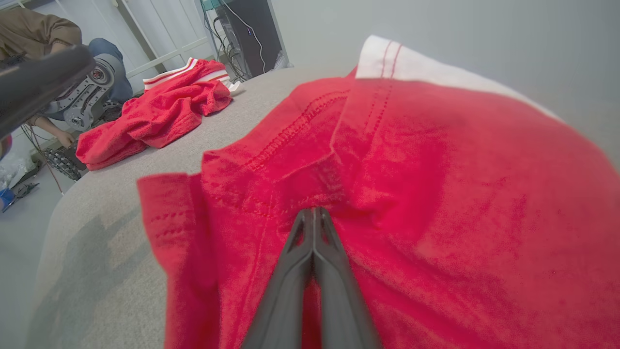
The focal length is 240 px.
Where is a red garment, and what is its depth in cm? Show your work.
Pixel: (186, 93)
Edges: (77, 157), (225, 73)
Size in pixels = √((225 − 77)² + (157 − 73)²) = 170 px
Real size ≈ 24.9 cm
Distance = focal length × real size ÷ size in pixels = 240 × 24.9 ÷ 170 = 35.2 cm
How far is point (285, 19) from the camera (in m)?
0.798
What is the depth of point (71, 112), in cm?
118.2
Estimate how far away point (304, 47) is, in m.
0.817
